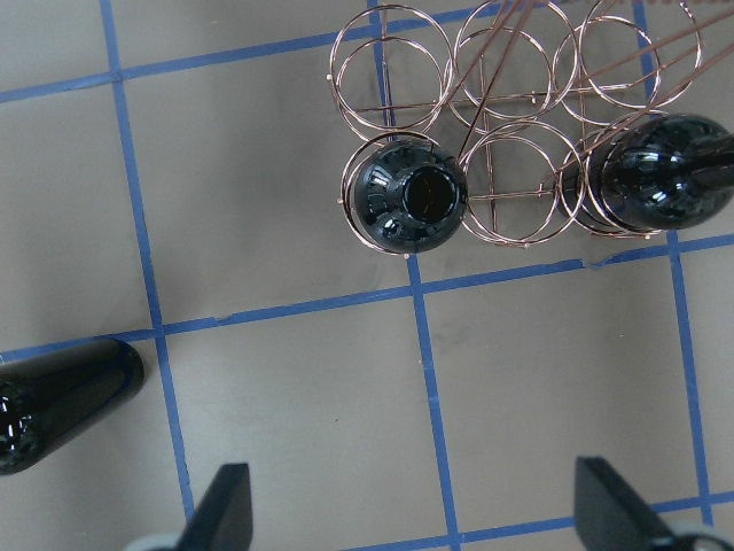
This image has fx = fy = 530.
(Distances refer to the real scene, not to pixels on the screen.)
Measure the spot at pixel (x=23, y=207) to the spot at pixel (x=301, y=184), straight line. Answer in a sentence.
The actual distance between the spot at pixel (x=23, y=207) and the spot at pixel (x=301, y=184) is close to 26.1 cm.
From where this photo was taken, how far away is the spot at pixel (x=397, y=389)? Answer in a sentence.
From the viewpoint of this photo, the spot at pixel (x=397, y=389) is 49.8 cm away.
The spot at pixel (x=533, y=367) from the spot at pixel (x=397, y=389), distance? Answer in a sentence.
The actual distance between the spot at pixel (x=533, y=367) and the spot at pixel (x=397, y=389) is close to 12.8 cm.
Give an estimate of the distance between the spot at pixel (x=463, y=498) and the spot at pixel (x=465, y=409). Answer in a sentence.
The direct distance between the spot at pixel (x=463, y=498) and the spot at pixel (x=465, y=409) works out to 8.5 cm.
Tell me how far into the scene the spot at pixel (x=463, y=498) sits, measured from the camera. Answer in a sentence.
The spot at pixel (x=463, y=498) appears at a camera distance of 50.1 cm.
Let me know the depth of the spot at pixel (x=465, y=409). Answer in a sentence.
The depth of the spot at pixel (x=465, y=409) is 49.7 cm.
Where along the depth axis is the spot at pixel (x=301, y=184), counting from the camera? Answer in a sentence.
The camera sees the spot at pixel (x=301, y=184) at a depth of 49.0 cm.
